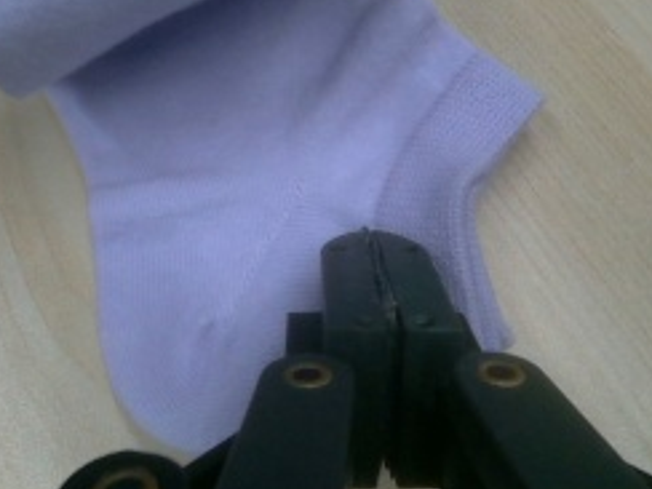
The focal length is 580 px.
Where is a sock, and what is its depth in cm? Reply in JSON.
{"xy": [297, 116], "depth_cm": 11.1}
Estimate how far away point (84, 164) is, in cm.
12.6
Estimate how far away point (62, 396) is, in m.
0.112
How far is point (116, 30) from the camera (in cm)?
9.5
